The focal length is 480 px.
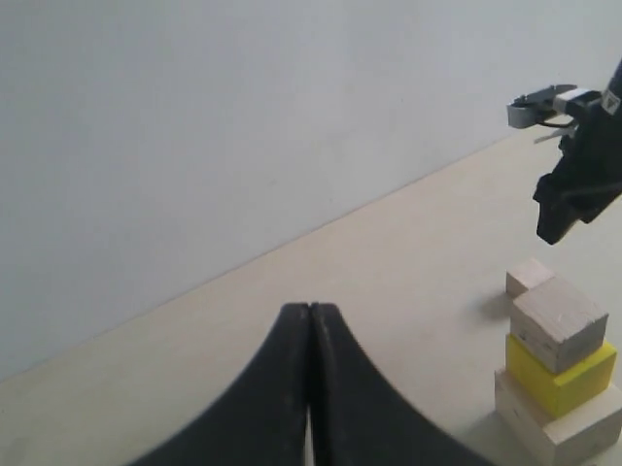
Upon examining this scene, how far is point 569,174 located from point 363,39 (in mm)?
359

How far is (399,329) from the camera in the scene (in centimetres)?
61.9

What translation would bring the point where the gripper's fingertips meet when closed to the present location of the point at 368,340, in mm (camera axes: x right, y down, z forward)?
(75, 135, 500)

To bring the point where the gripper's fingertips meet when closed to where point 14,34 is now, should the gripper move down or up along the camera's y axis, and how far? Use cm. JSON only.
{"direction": "up", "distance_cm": 21.5}

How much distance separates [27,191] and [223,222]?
0.26 m

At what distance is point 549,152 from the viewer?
795 millimetres

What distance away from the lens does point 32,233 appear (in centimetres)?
62.6

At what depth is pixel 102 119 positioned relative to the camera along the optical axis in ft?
1.91

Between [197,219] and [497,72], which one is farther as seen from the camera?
[497,72]

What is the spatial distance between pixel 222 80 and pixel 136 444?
0.47 meters

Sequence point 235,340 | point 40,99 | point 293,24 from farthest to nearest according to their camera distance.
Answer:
1. point 235,340
2. point 293,24
3. point 40,99

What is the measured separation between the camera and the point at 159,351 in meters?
0.70

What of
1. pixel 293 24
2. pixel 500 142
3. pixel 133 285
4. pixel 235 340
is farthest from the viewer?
pixel 500 142

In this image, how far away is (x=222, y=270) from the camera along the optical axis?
0.78m

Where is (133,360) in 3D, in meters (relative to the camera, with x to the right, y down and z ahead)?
(-0.254, 0.217, 0.699)

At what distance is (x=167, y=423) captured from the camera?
0.61 m

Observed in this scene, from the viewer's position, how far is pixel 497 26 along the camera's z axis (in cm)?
72.9

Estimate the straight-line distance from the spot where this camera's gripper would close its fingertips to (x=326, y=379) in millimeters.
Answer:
37

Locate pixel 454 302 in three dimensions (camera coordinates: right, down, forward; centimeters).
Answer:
(19.0, 11.9, 62.8)

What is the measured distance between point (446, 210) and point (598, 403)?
1.252 feet

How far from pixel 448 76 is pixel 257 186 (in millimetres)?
342

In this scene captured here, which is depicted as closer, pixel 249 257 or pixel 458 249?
pixel 458 249

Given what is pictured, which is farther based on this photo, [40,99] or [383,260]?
[383,260]

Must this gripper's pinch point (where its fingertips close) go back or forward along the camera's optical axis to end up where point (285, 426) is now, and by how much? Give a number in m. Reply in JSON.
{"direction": "back", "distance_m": 0.052}

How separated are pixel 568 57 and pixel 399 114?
0.32m

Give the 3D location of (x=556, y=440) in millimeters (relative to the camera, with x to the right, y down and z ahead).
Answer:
(209, 194, 409)

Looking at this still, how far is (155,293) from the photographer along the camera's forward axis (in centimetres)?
75.5
